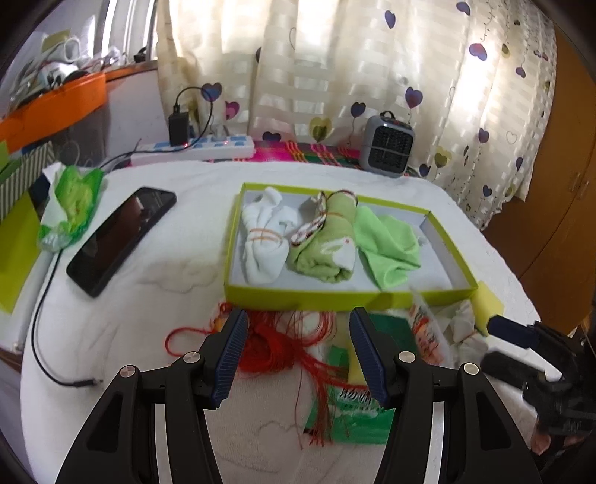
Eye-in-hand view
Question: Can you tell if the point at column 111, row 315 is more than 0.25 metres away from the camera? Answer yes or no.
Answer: No

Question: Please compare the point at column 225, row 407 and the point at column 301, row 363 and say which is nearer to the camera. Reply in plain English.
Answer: Looking at the point at column 225, row 407 and the point at column 301, row 363, the camera sits closer to the point at column 225, row 407.

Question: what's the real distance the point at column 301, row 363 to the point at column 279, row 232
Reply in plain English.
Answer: The segment joining the point at column 301, row 363 and the point at column 279, row 232 has a length of 0.117 metres.

